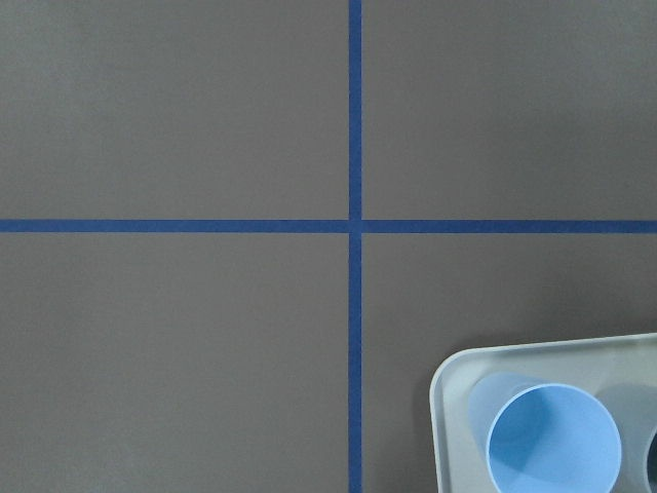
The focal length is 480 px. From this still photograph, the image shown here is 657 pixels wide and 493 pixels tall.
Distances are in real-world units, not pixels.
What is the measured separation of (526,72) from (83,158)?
344 millimetres

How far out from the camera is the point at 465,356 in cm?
35.1

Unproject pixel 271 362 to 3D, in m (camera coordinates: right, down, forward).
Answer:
(-0.043, 0.084, 0.355)

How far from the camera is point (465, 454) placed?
13.73 inches

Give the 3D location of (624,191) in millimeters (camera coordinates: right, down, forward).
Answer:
(222, -43, 358)

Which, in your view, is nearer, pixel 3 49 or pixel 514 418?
pixel 514 418

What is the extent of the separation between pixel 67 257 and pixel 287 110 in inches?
7.91

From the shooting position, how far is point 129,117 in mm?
365

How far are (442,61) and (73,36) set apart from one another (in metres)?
0.286

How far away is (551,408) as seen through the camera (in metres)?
0.331

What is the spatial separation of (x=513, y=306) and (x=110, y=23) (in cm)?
37.7

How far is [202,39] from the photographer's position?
1.205 ft

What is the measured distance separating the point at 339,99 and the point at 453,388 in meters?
0.233

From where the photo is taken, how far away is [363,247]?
1.176 ft

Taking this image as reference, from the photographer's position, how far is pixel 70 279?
14.16 inches

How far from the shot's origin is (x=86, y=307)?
1.176 feet

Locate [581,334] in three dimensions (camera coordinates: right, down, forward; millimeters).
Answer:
(187, 63, 354)

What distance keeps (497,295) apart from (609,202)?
11.0 centimetres

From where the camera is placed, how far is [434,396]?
1.135ft
